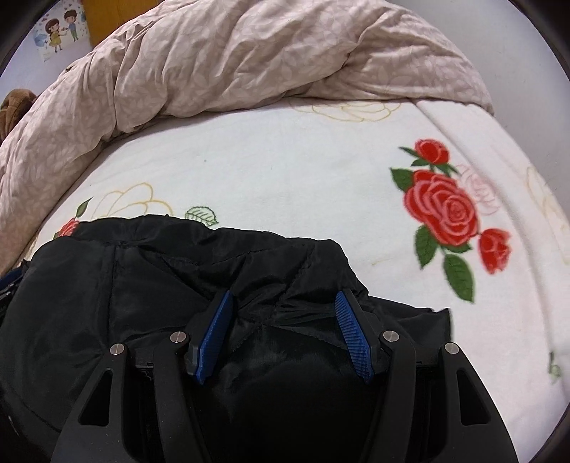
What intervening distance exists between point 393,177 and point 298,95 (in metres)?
0.23

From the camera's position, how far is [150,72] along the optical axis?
8.76 inches

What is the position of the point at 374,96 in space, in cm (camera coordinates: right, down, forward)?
(14.5, -22.8, 27.5)

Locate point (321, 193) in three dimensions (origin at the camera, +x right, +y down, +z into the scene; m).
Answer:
(0.035, -0.042, 0.197)

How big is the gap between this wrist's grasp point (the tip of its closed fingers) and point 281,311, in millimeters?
12

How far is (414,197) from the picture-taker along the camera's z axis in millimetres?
180

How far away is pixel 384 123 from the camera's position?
246 mm

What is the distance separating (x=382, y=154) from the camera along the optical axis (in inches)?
8.48

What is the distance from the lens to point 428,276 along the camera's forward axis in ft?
0.47

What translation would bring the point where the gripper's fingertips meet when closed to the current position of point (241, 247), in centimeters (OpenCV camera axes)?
(-2.8, -3.1, 0.6)

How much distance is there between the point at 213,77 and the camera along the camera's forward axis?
25.1 centimetres

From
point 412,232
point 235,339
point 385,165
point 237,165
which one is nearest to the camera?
point 235,339

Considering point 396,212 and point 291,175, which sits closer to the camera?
point 396,212

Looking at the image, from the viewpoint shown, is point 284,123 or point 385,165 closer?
point 385,165

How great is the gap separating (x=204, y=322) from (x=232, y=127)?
0.912ft

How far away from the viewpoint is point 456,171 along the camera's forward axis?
18.5 centimetres

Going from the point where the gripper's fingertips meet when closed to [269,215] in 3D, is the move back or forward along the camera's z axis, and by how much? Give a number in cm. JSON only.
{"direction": "forward", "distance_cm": 6.2}

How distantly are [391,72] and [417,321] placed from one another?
0.34 metres

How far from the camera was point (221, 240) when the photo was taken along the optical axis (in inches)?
5.38

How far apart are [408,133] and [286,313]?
267mm

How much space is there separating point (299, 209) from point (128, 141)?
394mm

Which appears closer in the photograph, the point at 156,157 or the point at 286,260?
the point at 286,260

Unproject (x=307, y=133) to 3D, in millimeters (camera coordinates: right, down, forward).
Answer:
(30, -133, 252)

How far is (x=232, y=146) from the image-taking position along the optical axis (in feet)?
0.83

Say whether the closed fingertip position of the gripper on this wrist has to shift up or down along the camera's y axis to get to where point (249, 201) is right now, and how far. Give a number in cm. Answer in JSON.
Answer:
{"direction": "up", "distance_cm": 7.2}

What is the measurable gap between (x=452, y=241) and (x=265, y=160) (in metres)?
0.21

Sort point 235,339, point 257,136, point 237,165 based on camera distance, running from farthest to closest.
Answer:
point 257,136 → point 237,165 → point 235,339
